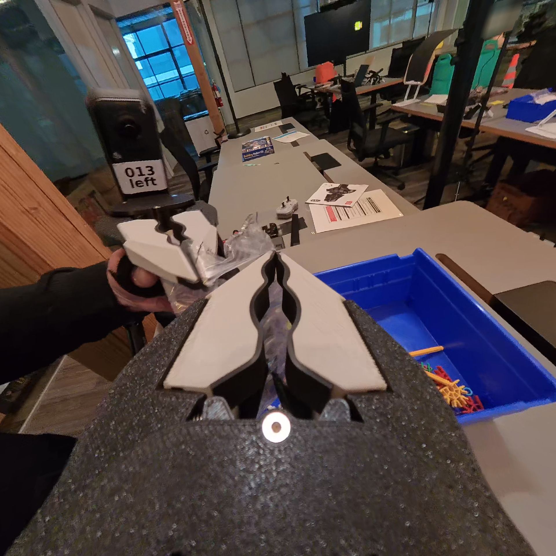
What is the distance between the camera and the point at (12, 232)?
383 millimeters.
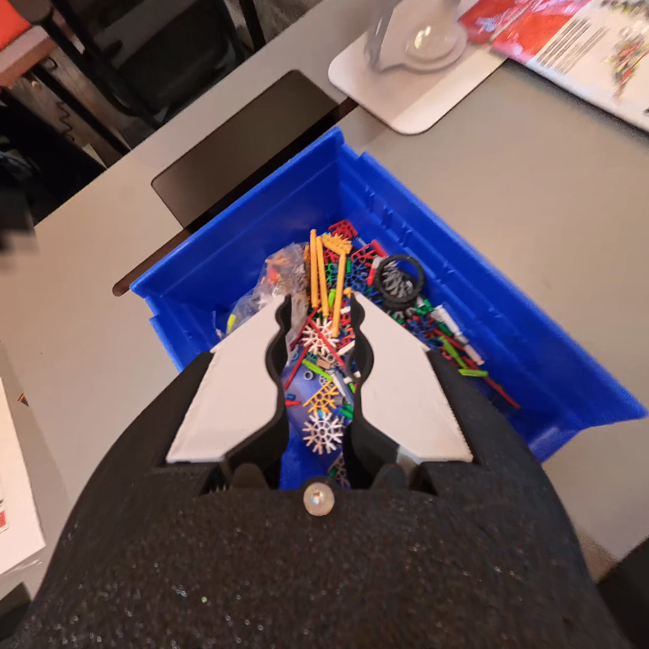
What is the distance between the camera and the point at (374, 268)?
270 millimeters.
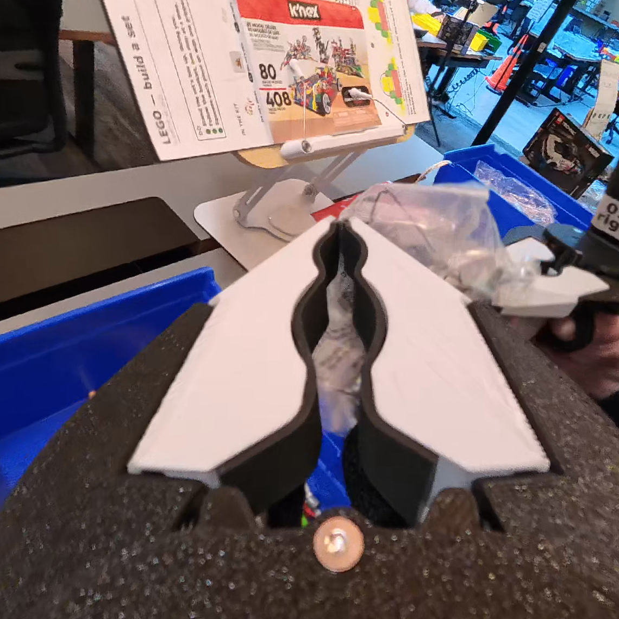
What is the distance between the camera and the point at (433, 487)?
69 millimeters.
